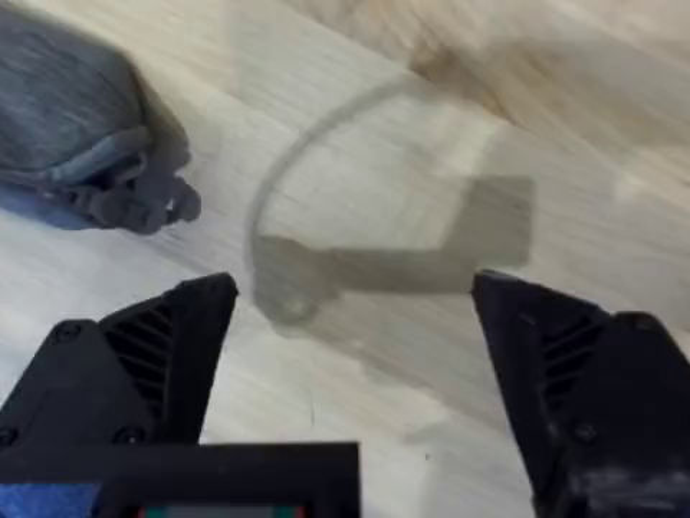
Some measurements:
**Tell which is farther away: the point at <447, 478> or the point at <493, 230>.**
The point at <447, 478>.

**Based on this photo, what's the distance between the point at <328, 41> and the point at <89, 62>?**
109 mm.

**Now find how far the point at <206, 137> is from the point at <447, 478>.**
217 mm.

